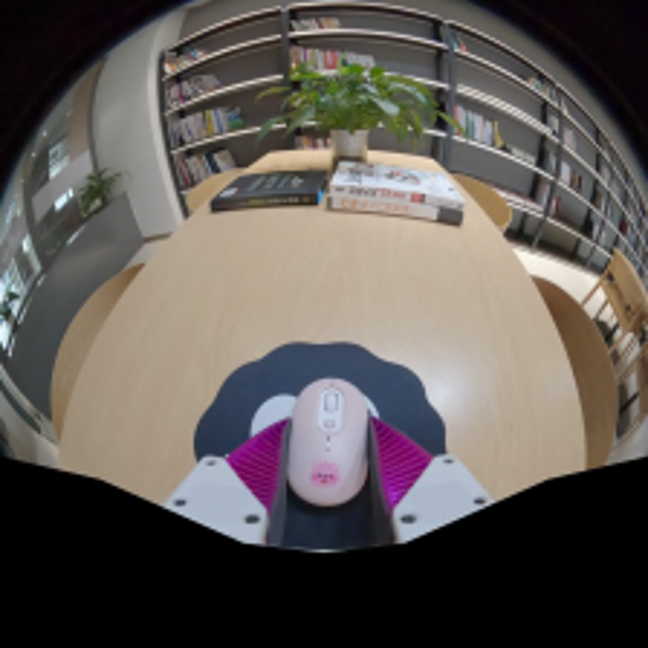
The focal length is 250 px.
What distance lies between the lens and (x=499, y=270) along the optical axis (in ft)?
1.107

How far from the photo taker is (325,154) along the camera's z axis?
0.802 m

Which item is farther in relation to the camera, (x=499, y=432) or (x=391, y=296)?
(x=391, y=296)

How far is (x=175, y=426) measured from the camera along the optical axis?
201 millimetres

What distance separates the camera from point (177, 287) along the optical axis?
33.1 cm

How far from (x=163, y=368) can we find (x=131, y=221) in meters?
2.626

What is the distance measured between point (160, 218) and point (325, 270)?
2.437 m

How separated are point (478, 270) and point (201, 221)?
545 mm

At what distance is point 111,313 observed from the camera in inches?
12.07

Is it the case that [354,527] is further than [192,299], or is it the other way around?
[192,299]

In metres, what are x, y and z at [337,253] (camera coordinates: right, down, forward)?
(0.018, -0.102, 0.360)

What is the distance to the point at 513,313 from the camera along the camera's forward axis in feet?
0.909

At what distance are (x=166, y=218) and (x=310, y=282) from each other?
2.382 m

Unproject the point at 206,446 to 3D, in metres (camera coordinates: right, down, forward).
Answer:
(-0.105, 0.111, 0.189)

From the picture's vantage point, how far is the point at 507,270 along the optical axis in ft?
1.114

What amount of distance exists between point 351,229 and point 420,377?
275 mm

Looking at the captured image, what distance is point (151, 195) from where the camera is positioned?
1698 mm

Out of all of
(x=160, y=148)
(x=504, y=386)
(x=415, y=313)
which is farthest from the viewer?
(x=160, y=148)

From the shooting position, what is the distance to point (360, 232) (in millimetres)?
398

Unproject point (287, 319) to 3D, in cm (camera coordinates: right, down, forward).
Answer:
(-4.1, -0.4, 28.3)

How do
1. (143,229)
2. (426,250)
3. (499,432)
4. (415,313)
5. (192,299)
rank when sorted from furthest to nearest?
(143,229) → (426,250) → (192,299) → (415,313) → (499,432)

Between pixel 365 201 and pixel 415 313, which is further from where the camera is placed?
pixel 365 201

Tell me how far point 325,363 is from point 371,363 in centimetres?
4.5
